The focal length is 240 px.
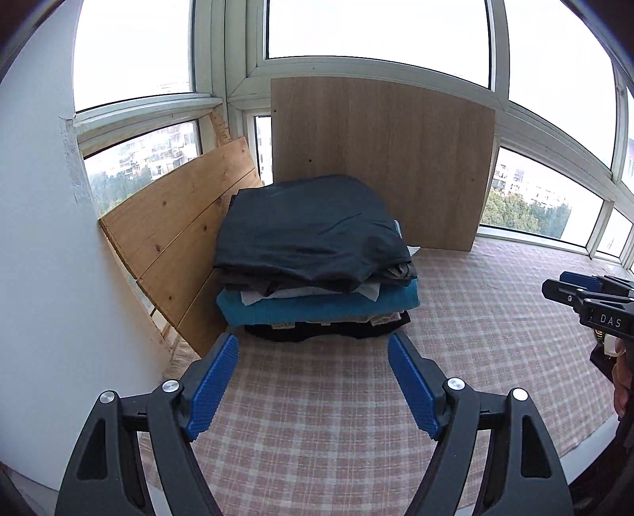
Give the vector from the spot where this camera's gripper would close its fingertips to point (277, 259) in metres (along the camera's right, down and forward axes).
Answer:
(-0.049, -0.049, 0.196)

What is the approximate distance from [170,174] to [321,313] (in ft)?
1.073

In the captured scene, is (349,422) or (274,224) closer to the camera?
(349,422)

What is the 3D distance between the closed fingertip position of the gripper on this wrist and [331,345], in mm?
276

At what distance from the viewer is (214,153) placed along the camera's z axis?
17.87 inches

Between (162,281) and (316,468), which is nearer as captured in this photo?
(316,468)

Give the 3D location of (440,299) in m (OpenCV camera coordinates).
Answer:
(0.264, 0.061, 0.464)

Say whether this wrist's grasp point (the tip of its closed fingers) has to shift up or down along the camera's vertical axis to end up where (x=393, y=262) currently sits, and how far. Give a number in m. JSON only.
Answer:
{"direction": "up", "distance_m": 0.045}

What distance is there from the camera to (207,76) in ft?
1.416

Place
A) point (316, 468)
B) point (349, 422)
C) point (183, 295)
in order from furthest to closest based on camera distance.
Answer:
point (183, 295) > point (349, 422) > point (316, 468)

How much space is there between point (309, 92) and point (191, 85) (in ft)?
0.993

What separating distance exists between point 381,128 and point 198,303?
527 millimetres

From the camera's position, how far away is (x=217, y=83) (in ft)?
1.513

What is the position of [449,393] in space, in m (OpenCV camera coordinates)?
(0.045, 0.041, 0.064)

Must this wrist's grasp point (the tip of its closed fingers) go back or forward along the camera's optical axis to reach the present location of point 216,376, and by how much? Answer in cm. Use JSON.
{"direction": "back", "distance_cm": 4.7}

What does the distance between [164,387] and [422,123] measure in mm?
619

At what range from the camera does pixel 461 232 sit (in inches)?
23.49

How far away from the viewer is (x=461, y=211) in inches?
22.15

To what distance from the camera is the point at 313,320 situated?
335mm

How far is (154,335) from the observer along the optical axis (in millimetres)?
345

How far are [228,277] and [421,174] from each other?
0.499 metres

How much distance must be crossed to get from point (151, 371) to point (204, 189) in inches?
13.73

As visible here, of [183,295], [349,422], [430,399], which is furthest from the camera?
[183,295]

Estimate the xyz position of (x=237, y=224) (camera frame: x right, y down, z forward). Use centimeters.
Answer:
(-12.2, -7.2, 37.3)

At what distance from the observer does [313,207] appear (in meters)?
0.394

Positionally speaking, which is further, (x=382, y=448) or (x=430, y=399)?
(x=382, y=448)

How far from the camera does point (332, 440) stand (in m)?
0.268
